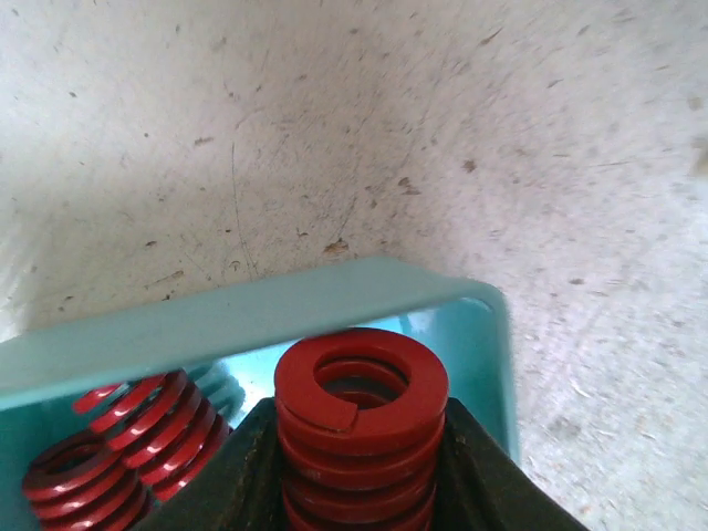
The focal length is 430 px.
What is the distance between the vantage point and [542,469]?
0.189 metres

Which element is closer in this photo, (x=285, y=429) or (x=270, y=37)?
(x=285, y=429)

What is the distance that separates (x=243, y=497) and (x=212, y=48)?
0.410 ft

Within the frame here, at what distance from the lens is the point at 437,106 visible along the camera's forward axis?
146 mm

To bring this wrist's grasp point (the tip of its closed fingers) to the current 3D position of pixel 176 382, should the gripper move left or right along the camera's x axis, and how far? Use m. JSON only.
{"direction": "left", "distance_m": 0.056}

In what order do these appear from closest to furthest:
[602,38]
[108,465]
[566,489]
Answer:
[108,465] → [602,38] → [566,489]

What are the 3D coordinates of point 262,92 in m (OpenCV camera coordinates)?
(-0.031, -0.056, 0.136)

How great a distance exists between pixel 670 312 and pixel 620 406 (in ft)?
0.151

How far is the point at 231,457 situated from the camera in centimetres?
6.8

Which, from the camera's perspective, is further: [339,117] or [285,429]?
[339,117]

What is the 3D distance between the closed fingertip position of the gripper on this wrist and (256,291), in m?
0.060

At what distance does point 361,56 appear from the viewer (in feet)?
0.453

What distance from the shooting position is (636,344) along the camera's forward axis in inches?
7.15

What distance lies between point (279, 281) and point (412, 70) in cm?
8.2

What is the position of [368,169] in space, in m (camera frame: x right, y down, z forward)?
(0.003, -0.034, 0.147)

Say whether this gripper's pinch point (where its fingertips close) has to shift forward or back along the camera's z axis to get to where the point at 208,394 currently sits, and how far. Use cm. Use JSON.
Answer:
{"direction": "forward", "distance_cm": 5.6}

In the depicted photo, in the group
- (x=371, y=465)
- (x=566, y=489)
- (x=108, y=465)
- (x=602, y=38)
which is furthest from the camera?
(x=566, y=489)

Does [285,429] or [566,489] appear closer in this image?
[285,429]

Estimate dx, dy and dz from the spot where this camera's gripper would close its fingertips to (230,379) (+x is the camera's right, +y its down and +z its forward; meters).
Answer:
(-0.047, 0.005, 0.057)

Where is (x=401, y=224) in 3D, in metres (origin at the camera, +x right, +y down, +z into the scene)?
(0.014, -0.017, 0.153)

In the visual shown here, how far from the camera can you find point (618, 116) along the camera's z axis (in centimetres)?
15.7

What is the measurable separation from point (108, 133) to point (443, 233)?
0.373 feet

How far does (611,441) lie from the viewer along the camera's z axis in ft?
0.628

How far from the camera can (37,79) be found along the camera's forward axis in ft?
0.410

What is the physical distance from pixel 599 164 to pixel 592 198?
0.50 inches

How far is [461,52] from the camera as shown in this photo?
0.469 ft

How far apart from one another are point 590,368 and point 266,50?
174mm
